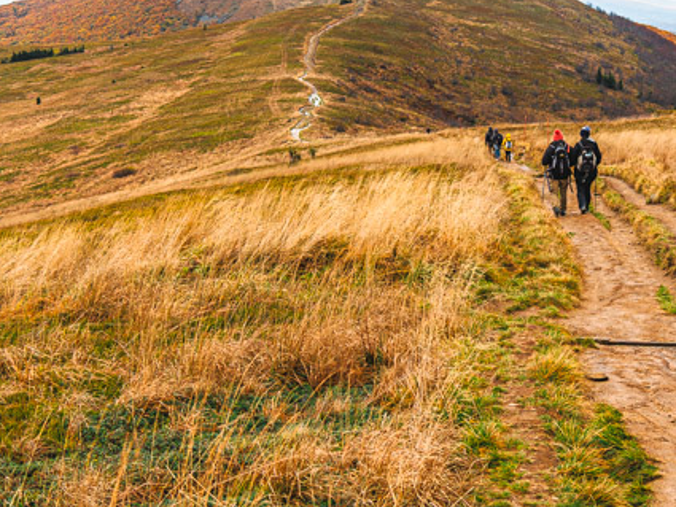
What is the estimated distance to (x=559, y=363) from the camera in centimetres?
714

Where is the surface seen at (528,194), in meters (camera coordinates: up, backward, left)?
(1.81, -19.70, -5.92)

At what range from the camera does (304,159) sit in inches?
1578

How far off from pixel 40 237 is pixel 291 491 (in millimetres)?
9865

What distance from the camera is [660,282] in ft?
36.7

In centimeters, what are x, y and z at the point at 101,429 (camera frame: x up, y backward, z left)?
(-150, -629, 193)

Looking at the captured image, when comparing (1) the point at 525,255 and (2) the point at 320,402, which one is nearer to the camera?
(2) the point at 320,402

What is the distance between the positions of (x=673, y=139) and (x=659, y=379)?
1066 inches

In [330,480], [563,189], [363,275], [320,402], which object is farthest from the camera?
[563,189]

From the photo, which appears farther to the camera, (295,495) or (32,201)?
(32,201)

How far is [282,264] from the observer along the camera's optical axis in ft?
37.4

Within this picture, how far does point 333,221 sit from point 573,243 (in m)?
5.48

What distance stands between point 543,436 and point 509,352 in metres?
2.13

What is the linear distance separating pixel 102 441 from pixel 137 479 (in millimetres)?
970

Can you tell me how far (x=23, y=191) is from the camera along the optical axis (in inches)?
2294

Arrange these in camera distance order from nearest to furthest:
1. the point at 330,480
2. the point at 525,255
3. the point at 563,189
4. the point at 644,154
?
1. the point at 330,480
2. the point at 525,255
3. the point at 563,189
4. the point at 644,154

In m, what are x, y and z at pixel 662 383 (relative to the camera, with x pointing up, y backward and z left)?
(-1.52, -7.12, -3.75)

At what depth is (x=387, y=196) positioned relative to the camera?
14639mm

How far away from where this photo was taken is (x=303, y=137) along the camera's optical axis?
52.1 m

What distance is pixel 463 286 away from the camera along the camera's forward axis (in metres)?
9.92

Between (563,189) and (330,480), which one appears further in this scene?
(563,189)

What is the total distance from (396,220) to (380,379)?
6103 millimetres

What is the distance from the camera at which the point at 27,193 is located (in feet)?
189
